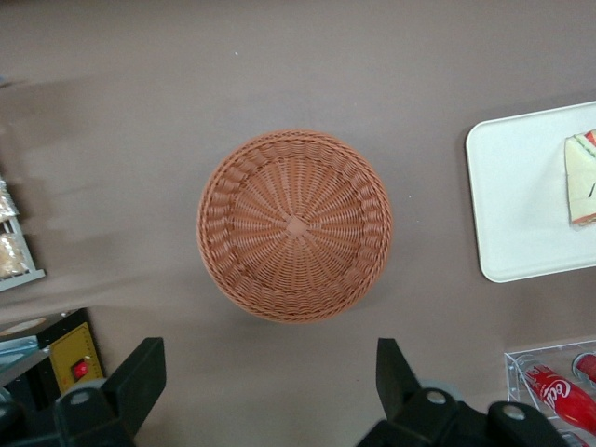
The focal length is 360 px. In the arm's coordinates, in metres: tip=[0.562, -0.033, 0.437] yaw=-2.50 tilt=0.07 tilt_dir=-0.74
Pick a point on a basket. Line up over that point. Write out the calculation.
Basket: pixel (294, 225)
Going straight down, the gripper lands at: (295, 236)
Error right in the picture ≈ -0.001 m
Error up in the picture ≈ 0.017 m
Picture right, in the arm's axes = (cos(yaw), sin(yaw)) = (cos(-2.50), sin(-2.50)) = (-0.801, -0.598)
Picture up, in the arm's axes = (-sin(yaw), cos(yaw)) = (0.598, -0.801)
Move = error right · picture right + error up · picture up = -0.001 · (-0.801, -0.598) + 0.017 · (0.598, -0.801) = (0.011, -0.013) m
Target = tip + move = (0.562, -0.033) + (0.011, -0.013) = (0.573, -0.046) m
Distance to move = √(0.011² + (-0.013)²) = 0.017 m
Lined up already (within 0.02 m)? 0.017 < 0.02, so yes
